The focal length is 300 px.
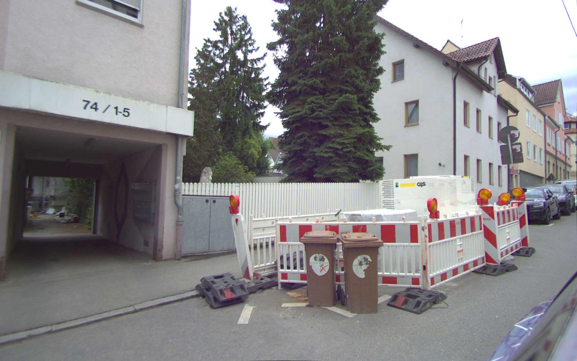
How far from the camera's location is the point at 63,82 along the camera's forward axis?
15.7 feet

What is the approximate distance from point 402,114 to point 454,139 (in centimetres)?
321

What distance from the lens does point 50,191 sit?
32.6 meters

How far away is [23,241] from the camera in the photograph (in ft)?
33.1

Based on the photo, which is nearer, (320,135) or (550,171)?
(320,135)

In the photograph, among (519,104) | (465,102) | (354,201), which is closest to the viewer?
(354,201)

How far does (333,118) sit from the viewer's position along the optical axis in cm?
1105

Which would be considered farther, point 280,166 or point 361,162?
point 280,166

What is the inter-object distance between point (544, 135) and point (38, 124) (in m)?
39.0

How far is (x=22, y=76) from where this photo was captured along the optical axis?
4482 millimetres

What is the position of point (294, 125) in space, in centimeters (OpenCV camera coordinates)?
(40, -199, 1189)

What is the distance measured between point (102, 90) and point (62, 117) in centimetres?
80

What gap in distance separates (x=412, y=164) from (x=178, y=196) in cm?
1485

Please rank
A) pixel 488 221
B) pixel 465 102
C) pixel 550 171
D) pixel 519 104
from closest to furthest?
pixel 488 221 < pixel 465 102 < pixel 519 104 < pixel 550 171

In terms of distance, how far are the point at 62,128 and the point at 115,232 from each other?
19.3 feet

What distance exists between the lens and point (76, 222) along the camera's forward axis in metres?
21.9

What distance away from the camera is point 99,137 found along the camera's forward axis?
18.4 feet

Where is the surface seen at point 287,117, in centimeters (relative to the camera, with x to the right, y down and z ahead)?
(10, -216, 1129)

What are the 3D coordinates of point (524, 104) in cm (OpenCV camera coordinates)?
(2010, -582, 2500)

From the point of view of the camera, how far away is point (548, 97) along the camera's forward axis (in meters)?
35.8

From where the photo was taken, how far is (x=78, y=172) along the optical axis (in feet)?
41.0

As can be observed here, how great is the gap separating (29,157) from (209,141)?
30.5ft
